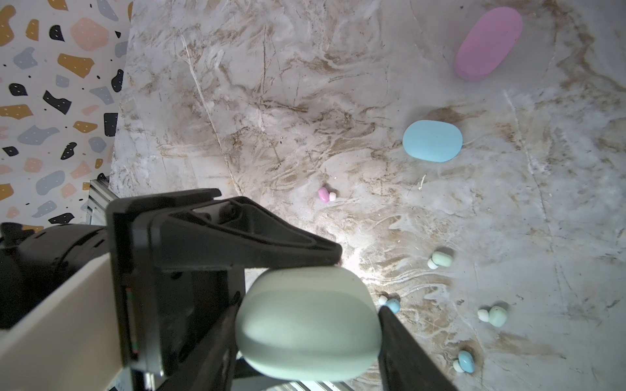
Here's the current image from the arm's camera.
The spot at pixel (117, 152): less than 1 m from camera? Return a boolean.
true
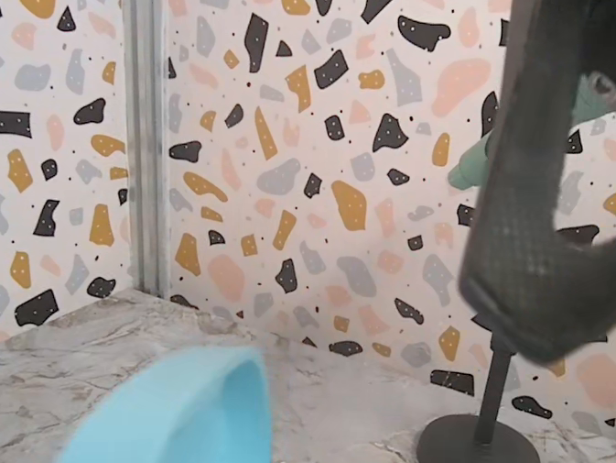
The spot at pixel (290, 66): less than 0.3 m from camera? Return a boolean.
false
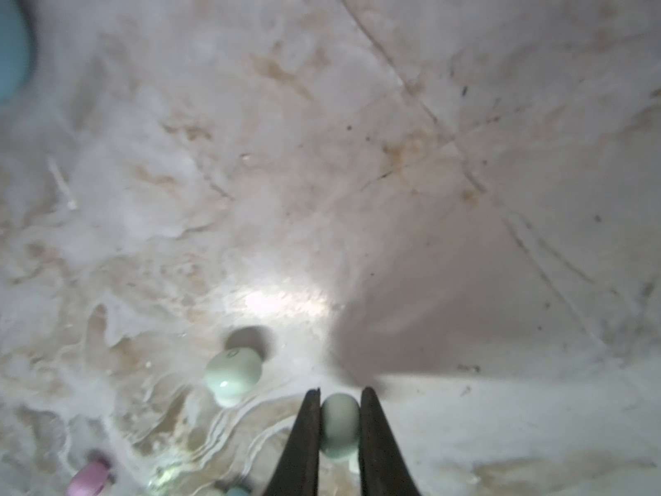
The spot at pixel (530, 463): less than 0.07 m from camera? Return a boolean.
false
